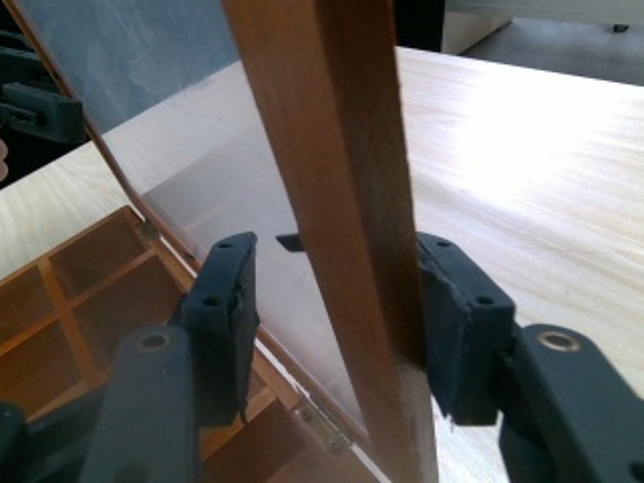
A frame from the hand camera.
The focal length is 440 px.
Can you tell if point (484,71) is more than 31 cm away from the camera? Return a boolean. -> true
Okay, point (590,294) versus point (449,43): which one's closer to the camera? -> point (590,294)
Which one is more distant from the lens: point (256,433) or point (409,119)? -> point (409,119)
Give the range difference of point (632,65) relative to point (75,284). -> 136.0 cm
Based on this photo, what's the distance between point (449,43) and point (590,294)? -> 184.2 cm
